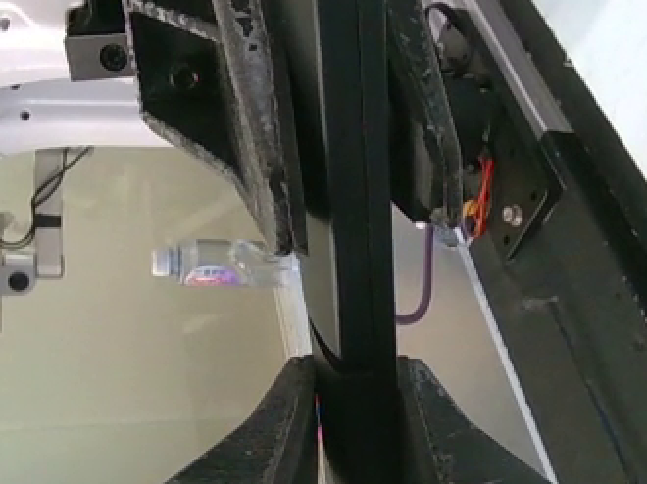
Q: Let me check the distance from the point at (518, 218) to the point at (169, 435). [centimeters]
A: About 153.5 centimeters apart.
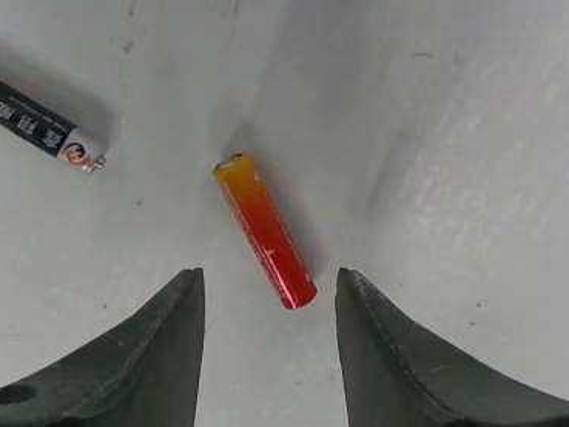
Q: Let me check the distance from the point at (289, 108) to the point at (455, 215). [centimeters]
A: About 5.1 centimeters apart.
